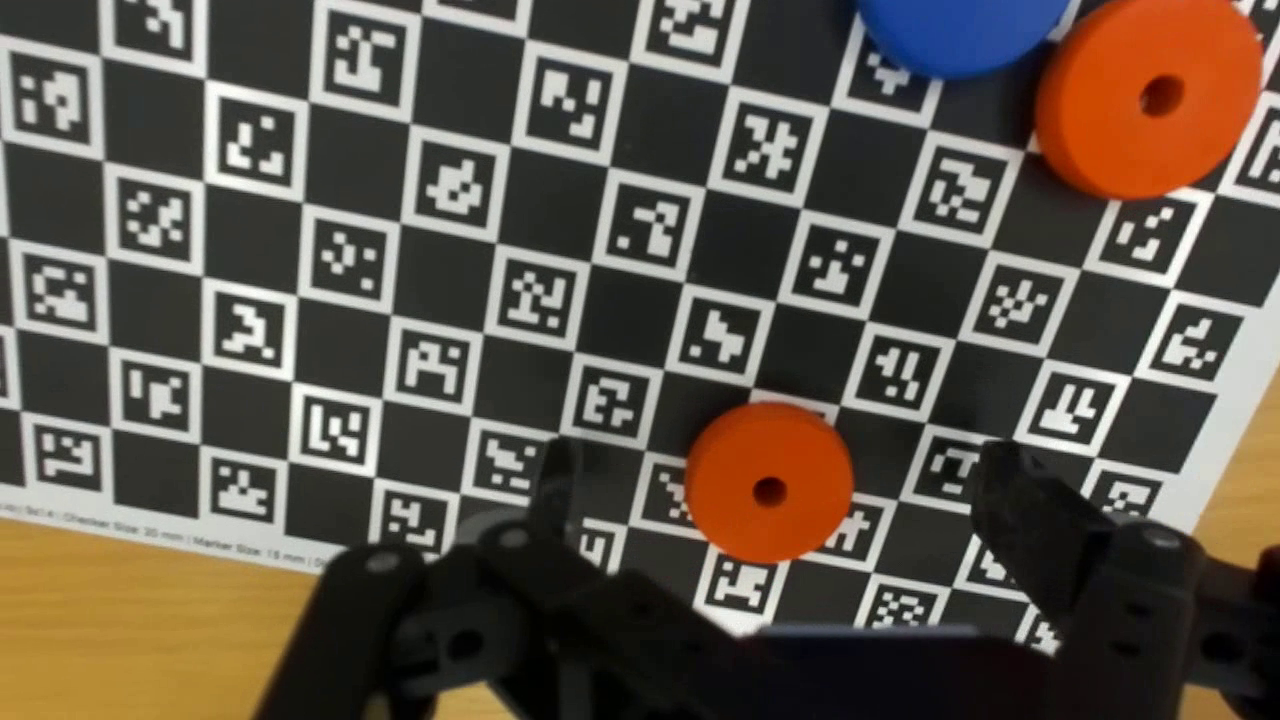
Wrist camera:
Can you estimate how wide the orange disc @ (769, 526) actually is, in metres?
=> That'd be about 0.036 metres.
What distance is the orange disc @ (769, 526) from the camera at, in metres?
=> The camera is 0.160 metres from the orange disc @ (769, 526).
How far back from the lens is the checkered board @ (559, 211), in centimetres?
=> 15.0 centimetres or so.
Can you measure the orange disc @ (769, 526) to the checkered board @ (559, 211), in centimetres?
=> Around 8.1 centimetres.
